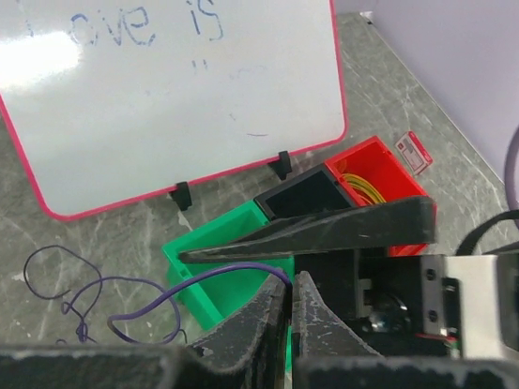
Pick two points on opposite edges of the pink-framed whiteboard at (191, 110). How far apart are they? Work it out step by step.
Physical size ≈ 42.2 cm
Edge pixels: (0, 110), (345, 110)
Size in pixels = 345 − 0 = 345 px
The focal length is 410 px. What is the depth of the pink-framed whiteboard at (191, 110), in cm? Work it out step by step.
Distance = focal length × physical size ÷ size in pixels = 410 × 42.2 ÷ 345 = 50.2 cm
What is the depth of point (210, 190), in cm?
54.5
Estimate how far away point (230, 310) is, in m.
0.48
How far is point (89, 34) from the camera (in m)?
0.41
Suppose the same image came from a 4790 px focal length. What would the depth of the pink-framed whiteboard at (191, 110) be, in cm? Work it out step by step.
Distance = focal length × physical size ÷ size in pixels = 4790 × 42.2 ÷ 345 = 585.9 cm
